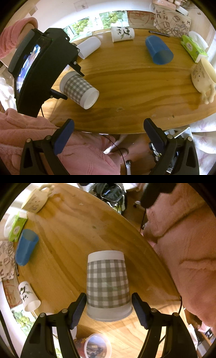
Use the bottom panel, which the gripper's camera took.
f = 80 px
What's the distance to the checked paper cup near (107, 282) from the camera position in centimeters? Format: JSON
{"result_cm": 8.7}
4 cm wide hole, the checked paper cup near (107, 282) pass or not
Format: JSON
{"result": false}
